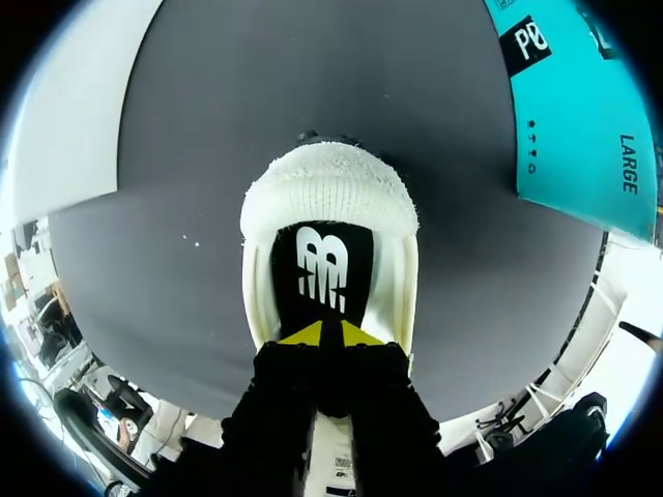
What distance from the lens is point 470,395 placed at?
24.7cm

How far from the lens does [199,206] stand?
0.155 metres

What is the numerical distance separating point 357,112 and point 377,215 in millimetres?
99

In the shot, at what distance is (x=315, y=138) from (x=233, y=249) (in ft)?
0.351

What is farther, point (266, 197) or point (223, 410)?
point (223, 410)

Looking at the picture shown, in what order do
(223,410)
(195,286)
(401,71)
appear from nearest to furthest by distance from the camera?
(401,71) → (195,286) → (223,410)

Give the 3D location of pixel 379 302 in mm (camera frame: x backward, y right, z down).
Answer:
(-112, 25, 31)

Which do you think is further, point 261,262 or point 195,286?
point 195,286

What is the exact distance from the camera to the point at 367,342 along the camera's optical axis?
0.091 meters

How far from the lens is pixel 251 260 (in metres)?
0.094

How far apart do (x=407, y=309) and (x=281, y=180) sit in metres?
0.081

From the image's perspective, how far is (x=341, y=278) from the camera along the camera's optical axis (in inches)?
4.79

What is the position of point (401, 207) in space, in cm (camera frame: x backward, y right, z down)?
(-8.5, 2.8, -1.5)

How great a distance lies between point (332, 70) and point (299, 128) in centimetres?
5.5

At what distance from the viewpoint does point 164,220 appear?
157 millimetres

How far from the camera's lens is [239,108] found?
0.134 meters

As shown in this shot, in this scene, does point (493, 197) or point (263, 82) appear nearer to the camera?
point (263, 82)

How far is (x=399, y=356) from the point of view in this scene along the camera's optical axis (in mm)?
78

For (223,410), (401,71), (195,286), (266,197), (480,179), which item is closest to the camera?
(266,197)

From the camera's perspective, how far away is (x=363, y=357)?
0.078 metres

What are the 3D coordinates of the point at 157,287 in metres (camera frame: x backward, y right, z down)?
(-0.177, -0.188, 0.046)

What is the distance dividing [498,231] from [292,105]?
209mm

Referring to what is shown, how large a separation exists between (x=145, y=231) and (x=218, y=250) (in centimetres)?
9.2
